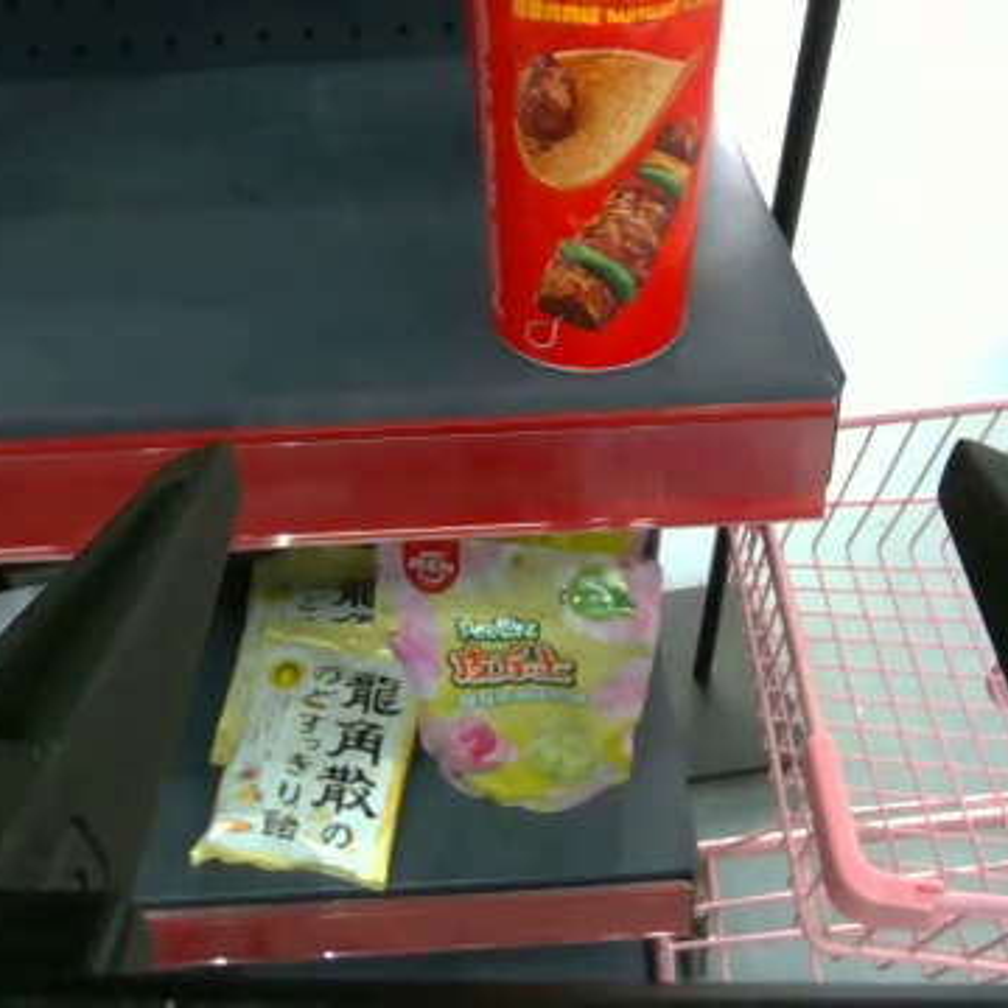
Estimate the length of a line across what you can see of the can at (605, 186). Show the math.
True size: about 6.3 cm
Endpoints: (485, 186), (701, 186)
Size in pixels = 701 - 485 = 216 px
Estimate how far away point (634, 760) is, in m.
0.70
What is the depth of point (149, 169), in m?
0.40
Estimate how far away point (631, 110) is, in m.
0.23
